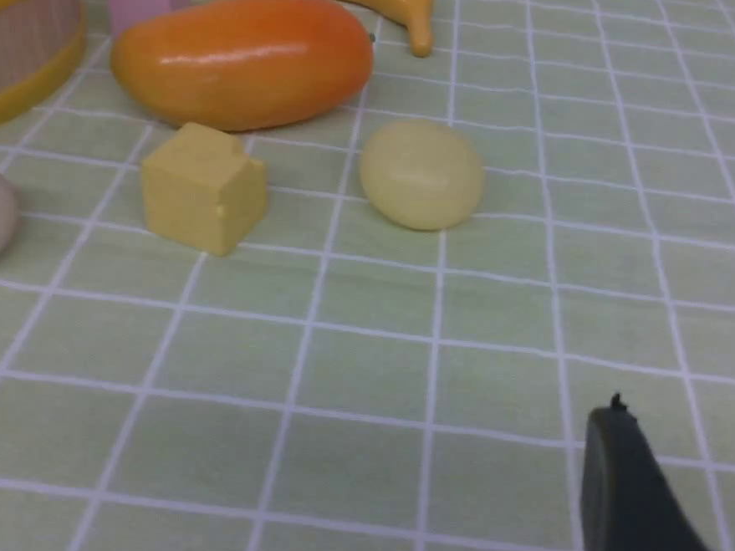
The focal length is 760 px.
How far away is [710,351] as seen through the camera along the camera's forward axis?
0.960 feet

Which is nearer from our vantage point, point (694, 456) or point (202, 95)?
point (694, 456)

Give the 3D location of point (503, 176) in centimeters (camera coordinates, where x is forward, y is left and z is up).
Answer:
(36.7, -6.6, 4.8)

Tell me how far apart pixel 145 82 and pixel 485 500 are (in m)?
0.236

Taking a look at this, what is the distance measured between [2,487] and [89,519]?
1.15 inches

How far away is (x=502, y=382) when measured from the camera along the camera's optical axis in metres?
0.273

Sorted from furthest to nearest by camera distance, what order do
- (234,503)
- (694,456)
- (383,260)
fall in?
(383,260) > (694,456) > (234,503)

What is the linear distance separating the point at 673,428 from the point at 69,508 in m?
0.199

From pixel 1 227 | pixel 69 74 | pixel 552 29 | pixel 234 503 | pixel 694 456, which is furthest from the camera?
pixel 552 29

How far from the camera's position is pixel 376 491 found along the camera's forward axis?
0.779 ft

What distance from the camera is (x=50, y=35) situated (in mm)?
376

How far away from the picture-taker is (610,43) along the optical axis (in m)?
0.483

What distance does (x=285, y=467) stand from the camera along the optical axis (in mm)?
241

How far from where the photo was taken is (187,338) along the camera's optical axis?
0.909 ft

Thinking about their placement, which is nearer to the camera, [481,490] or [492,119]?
[481,490]

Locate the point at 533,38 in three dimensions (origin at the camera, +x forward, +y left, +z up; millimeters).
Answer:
(479, -105, 151)

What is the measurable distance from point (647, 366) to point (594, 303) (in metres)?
0.035

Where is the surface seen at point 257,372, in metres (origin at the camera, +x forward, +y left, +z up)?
(0.268, 0.039, -0.034)

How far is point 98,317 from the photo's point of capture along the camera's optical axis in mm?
281

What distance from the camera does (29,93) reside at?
14.64 inches

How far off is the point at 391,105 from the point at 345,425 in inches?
8.24

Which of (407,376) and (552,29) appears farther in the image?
(552,29)

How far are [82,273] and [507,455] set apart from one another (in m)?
0.173
